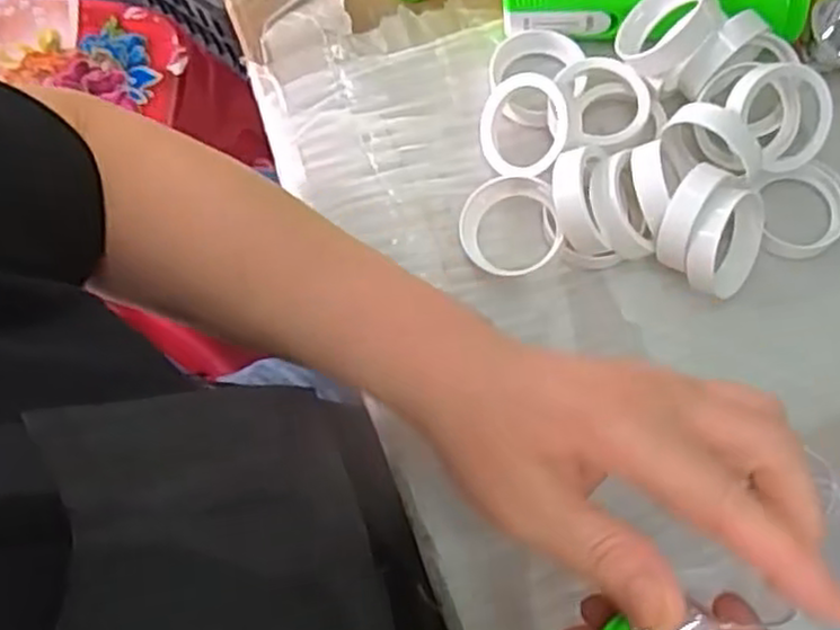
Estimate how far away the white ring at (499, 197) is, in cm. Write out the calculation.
Endpoints: (458, 235), (563, 235)
Real span ~ 5.3 cm
Span in pixels = 563 - 458 = 105 px
Focal length ~ 790 px
Distance from the camera = focal length * real span / span in pixels = 790 * 5.3 / 105 = 39.9 cm
